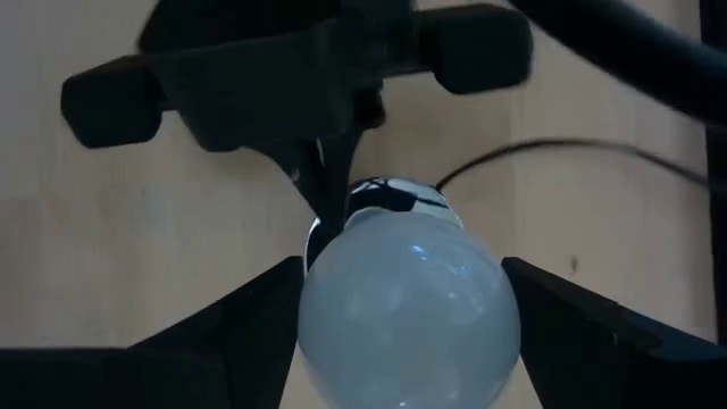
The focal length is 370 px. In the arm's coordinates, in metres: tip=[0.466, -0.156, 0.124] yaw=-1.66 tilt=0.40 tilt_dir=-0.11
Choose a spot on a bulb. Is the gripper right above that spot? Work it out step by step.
Bulb: at (410, 323)
Spot straight below the gripper: (402, 269)
Gap right in the image ≈ 0.000 m
Gap up in the image ≈ -0.010 m
Image right, in the arm's axes = (cos(yaw), sin(yaw)) = (cos(-1.66), sin(-1.66)) = (-0.089, -0.996)
Image up, in the arm's axes = (-sin(yaw), cos(yaw)) = (0.996, -0.089)
Move = gap right × image right + gap up × image up = 0.000 × (-0.089, -0.996) + (-0.010) × (0.996, -0.089) = (-0.010, 0.001) m
Target = tip + move = (0.466, -0.156) + (-0.010, 0.001) = (0.456, -0.155) m
Distance to move = √((-0.010)² + 0.001²) = 0.010 m
Lined up (within 0.02 m)? 0.010 < 0.02, so yes
